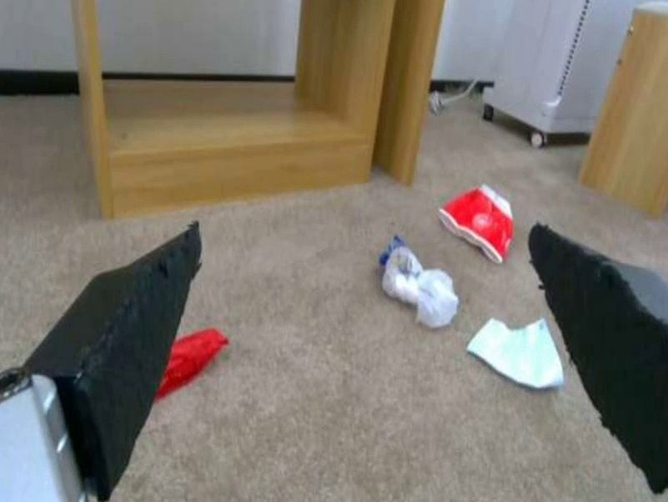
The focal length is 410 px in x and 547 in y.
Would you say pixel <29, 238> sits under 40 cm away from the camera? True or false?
false
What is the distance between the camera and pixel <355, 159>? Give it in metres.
0.942 m
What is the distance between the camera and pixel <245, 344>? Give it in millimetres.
538 mm
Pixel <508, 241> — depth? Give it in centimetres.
81.1 cm
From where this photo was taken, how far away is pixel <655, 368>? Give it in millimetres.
80 mm
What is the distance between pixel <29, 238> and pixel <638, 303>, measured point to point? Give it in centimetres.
76.6 cm
